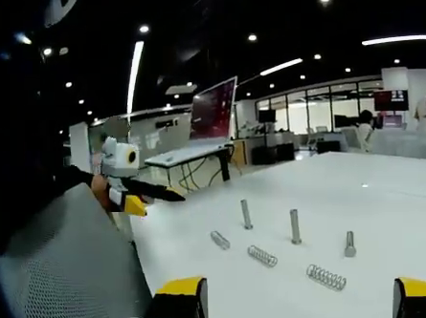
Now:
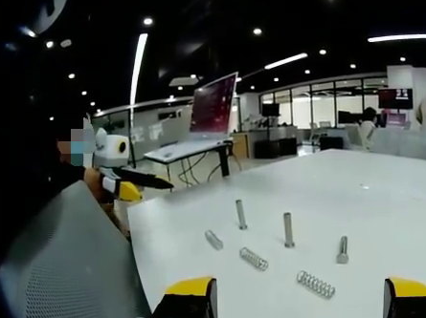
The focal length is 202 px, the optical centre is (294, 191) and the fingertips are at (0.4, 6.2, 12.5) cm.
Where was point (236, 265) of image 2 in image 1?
[244, 263]
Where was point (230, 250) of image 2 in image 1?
[237, 249]
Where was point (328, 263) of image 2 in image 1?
[336, 257]
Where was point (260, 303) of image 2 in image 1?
[271, 299]
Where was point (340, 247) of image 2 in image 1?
[347, 242]
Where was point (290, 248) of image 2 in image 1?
[297, 245]
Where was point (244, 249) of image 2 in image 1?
[252, 247]
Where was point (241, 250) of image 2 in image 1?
[249, 248]
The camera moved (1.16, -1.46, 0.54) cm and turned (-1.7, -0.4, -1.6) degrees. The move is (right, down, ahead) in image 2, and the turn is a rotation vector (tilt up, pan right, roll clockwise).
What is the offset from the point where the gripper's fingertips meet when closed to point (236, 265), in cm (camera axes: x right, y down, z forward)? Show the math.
Match in image 1: (244, 263)
Lens distortion: too large to triangulate
Estimated depth ~ 27.9 cm
Right of the camera ~ -8.5 cm
Down from the camera ~ 11.2 cm
Offset = (right, down, depth) - fingertips = (-8.5, 11.2, 27.9) - (0.4, 6.2, 12.5) = (-8.9, 5.0, 15.4) cm
If I closed now, would that point be between the fingertips? no
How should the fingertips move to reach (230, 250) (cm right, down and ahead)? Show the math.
Match in image 1: (237, 249)
Lens distortion: small
Corrected for the turn = (237, 249) rotated by (1.7, 0.4, 1.6) degrees = (237, 241)
Shift in y = 241 - 250 = -9 px, too small to triangulate
Estimated depth ~ 31.7 cm
Right of the camera ~ -10.7 cm
Down from the camera ~ 10.0 cm
Offset = (right, down, depth) - fingertips = (-10.7, 10.0, 31.7) - (0.4, 6.2, 12.5) = (-11.1, 3.8, 19.2) cm
If I closed now, would that point be between the fingertips? no
